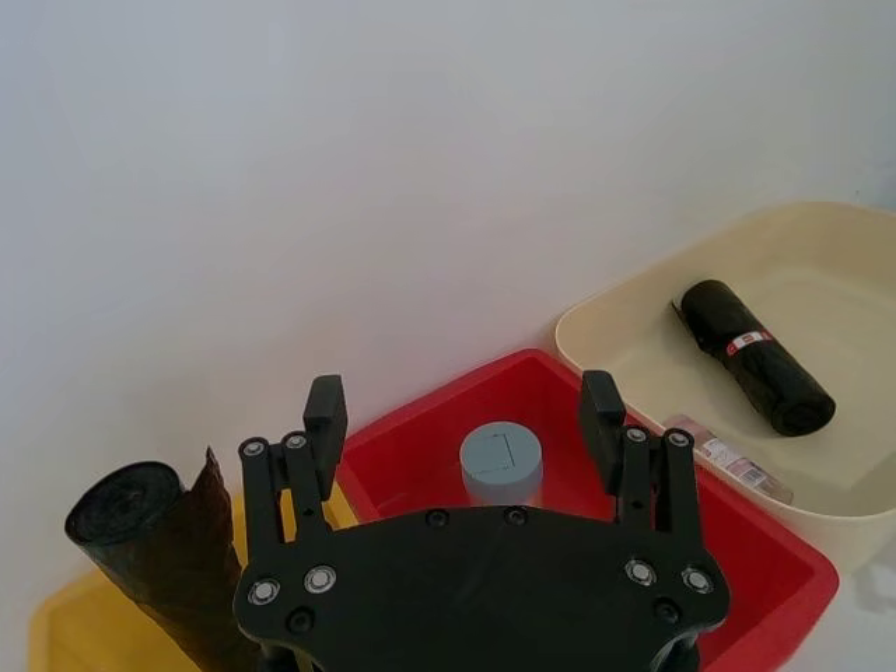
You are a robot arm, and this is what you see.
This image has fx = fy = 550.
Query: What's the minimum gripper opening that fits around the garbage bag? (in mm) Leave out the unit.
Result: 45
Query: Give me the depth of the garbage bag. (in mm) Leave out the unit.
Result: 434
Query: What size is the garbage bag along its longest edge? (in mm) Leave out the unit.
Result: 161
